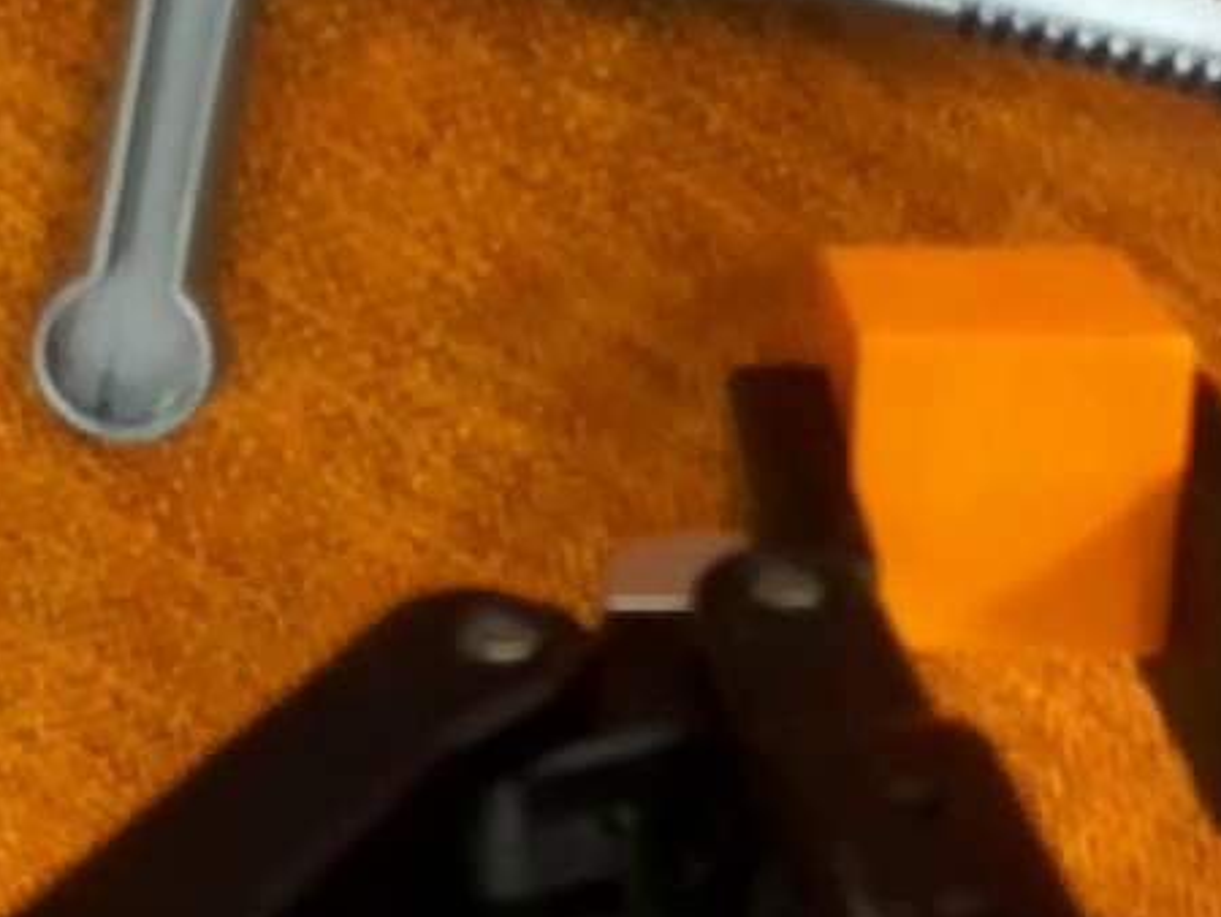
Tell me how wide the orange block seen at <1010, 354> is. -> About 26 millimeters across.
How far is the orange block seen at <1010, 354> from me, looking through this camera? -> 148 millimeters, roughly.
